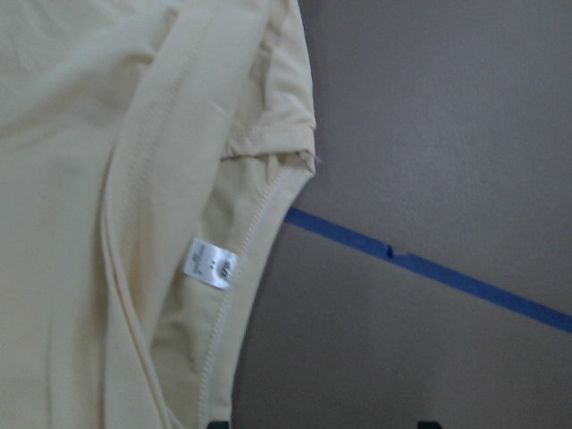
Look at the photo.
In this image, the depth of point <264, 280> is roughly 24.2 centimeters.
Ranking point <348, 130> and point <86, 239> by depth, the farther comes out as point <348, 130>.
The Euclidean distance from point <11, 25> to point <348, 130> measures 22.8 centimeters.
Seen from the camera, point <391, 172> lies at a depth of 27.1 centimeters.
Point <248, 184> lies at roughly 24.3 centimeters from the camera.
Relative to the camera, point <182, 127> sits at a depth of 23.4 centimeters.
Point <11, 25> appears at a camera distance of 26.3 centimeters.
